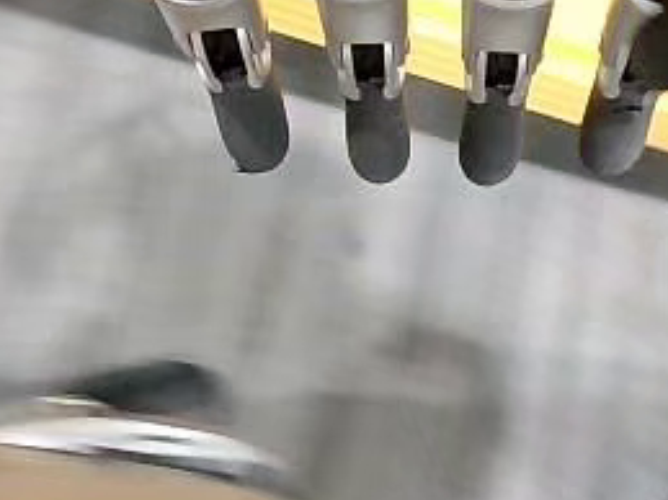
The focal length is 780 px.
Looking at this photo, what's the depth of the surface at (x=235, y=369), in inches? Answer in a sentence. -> In camera coordinates, the surface at (x=235, y=369) has a depth of 21.3 inches.
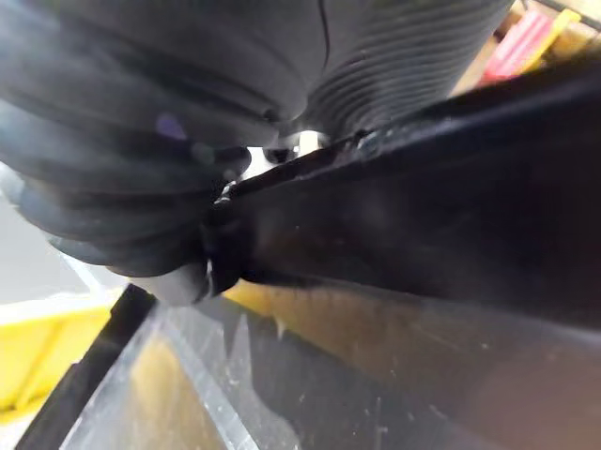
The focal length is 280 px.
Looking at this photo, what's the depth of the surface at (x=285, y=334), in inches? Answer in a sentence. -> In camera coordinates, the surface at (x=285, y=334) has a depth of 3.3 inches.
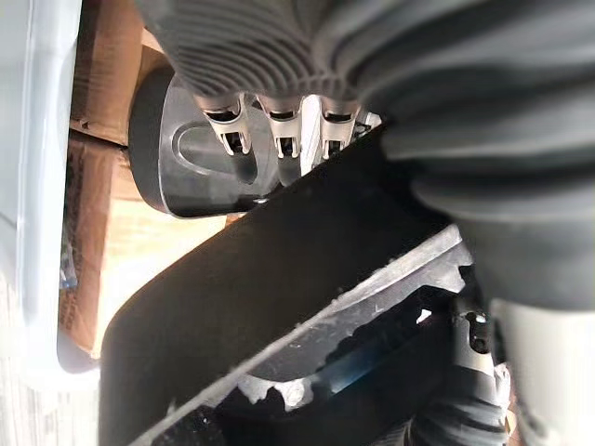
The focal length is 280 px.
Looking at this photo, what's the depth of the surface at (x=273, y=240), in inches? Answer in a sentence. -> In camera coordinates, the surface at (x=273, y=240) has a depth of 2.9 inches.
